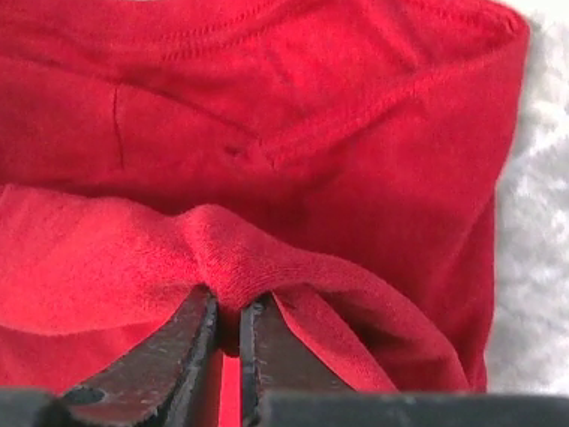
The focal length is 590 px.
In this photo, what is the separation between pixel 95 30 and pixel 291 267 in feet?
0.521

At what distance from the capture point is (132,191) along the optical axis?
0.259 metres

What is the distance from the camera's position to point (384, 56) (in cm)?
21.1

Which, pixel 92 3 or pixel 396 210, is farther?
pixel 92 3

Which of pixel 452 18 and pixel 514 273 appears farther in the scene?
pixel 514 273

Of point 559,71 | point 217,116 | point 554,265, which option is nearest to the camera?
point 559,71

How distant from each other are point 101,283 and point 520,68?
0.499ft

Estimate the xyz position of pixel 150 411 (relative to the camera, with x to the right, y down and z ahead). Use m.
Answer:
(-0.015, 0.022, 0.064)

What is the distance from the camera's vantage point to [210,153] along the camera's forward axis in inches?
9.60

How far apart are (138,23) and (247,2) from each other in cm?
5.0

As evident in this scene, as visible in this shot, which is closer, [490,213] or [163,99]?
[490,213]

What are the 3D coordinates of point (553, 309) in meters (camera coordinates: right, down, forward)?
(0.101, 0.036, 0.226)

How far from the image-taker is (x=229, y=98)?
9.34 inches

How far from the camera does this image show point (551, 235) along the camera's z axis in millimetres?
217

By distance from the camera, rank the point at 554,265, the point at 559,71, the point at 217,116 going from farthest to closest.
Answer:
the point at 217,116
the point at 554,265
the point at 559,71

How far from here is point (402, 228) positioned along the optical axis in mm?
221

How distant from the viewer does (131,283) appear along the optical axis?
0.559 feet

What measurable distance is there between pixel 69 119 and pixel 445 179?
16.5 centimetres

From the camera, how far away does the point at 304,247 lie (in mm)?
237

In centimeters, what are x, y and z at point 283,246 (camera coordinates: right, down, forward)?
(0.0, 0.9, 15.6)

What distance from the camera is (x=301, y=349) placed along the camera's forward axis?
0.095 m

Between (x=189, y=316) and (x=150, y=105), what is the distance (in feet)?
0.505

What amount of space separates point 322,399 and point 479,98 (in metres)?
0.185
